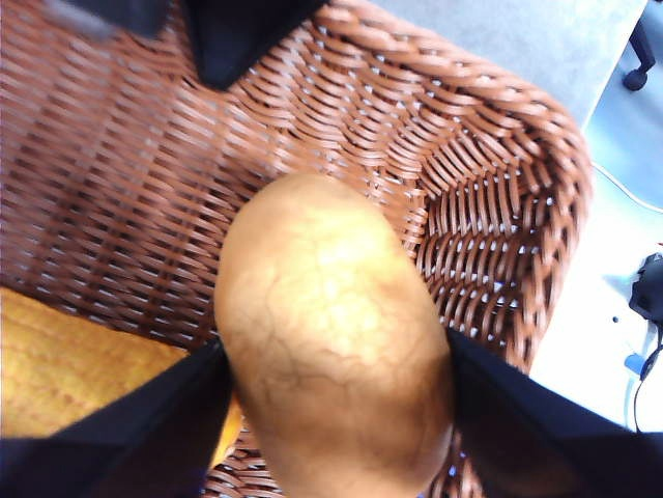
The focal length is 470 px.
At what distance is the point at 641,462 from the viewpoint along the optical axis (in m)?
0.07

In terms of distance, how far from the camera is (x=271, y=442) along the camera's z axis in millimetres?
113

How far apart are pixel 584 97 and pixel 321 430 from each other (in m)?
0.24

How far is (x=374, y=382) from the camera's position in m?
0.10

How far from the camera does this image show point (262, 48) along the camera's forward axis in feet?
0.49

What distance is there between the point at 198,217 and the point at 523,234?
0.14 metres

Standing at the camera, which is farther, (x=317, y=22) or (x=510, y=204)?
(x=510, y=204)

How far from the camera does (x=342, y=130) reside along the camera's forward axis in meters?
0.22

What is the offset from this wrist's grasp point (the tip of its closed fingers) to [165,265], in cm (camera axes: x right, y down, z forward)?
(-7.4, -2.0, 6.7)

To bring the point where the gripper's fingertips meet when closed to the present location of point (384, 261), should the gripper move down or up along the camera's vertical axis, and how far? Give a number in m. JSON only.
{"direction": "up", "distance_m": 0.024}

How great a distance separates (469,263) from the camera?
8.51 inches

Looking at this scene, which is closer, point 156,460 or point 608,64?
point 156,460

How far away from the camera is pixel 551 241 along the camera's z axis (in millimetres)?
185

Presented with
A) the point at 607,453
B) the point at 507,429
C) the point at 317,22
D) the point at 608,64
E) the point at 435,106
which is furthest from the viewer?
the point at 608,64

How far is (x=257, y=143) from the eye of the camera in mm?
215

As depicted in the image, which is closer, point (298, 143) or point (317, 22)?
point (317, 22)

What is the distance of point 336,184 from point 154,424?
7.6 cm

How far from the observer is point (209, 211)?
8.04 inches

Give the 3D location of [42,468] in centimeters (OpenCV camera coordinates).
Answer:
(-4.4, 3.2, 6.9)

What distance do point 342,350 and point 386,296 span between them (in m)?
0.02

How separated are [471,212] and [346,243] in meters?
0.12

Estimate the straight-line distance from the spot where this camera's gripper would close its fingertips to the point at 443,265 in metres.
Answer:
0.11

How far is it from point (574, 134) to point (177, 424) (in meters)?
0.18

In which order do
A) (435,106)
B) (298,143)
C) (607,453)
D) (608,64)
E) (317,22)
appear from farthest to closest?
(608,64)
(298,143)
(435,106)
(317,22)
(607,453)

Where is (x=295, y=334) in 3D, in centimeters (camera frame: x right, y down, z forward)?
(-1.0, 1.9, 10.6)

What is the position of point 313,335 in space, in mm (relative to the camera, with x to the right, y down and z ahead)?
(-6, 19, 105)

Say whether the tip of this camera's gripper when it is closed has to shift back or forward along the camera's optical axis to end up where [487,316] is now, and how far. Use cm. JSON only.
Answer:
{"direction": "forward", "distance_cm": 6.5}
